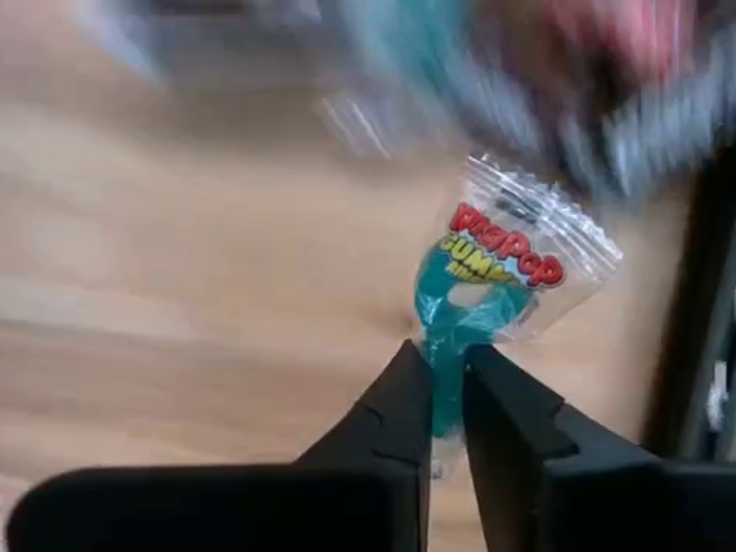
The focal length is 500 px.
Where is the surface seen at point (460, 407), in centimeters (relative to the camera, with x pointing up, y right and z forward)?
(-2.6, 1.8, 9.7)

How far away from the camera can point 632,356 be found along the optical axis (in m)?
0.167

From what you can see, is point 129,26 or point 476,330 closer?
point 476,330

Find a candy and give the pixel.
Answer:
(502, 266)

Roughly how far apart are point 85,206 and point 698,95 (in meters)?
0.178

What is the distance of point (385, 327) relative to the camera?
0.161m

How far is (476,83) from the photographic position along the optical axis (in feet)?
0.468

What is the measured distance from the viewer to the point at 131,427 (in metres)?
0.159

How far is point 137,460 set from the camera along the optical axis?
0.527ft

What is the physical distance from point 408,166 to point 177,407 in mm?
105

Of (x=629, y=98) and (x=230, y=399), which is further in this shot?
(x=230, y=399)

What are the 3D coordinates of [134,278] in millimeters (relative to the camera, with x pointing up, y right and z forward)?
(-1, -70, 155)

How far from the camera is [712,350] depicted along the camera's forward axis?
0.153 meters

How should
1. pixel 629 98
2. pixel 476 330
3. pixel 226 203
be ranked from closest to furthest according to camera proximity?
pixel 476 330, pixel 629 98, pixel 226 203

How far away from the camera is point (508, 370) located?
86 mm

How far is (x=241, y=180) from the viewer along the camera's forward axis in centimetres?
15.3

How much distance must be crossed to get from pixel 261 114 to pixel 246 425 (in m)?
0.097
